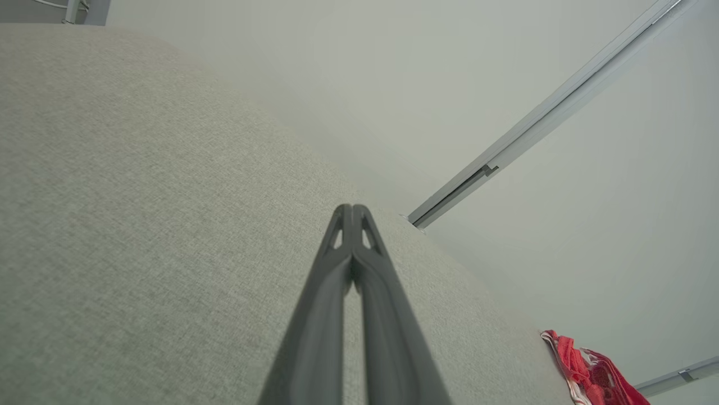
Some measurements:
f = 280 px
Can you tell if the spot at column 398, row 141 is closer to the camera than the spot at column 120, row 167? Nope.
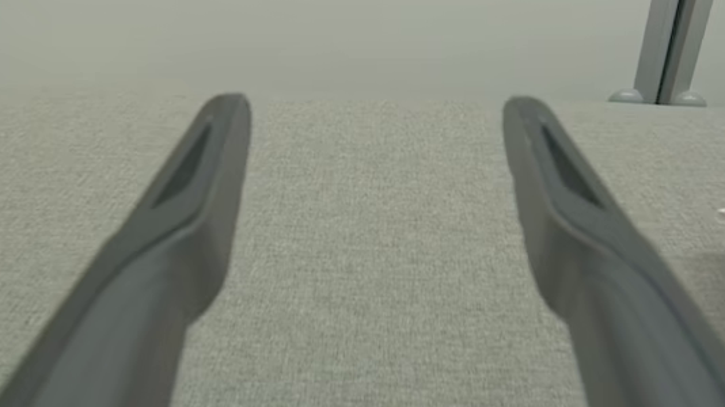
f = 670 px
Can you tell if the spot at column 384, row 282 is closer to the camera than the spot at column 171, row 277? Nope.
